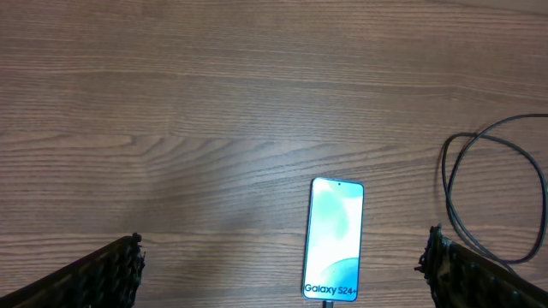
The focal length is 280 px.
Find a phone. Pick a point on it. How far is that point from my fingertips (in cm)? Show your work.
Where the fingertips would meet: pixel (271, 252), depth ≈ 9.5 cm
Phone: pixel (336, 216), depth ≈ 37.9 cm
Forward = object depth - fingertip depth = 37.9 - 9.5 = 28.4 cm
Right of the fingertips ≈ 8.5 cm
Down from the fingertips ≈ 5.1 cm
Straight-line distance = √(forward² + right² + down²) = √(28.4² + 8.5² + 5.1²) = 30.1 cm
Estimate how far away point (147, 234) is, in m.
0.34
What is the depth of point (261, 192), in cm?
37.6
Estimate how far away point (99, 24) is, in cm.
37.7
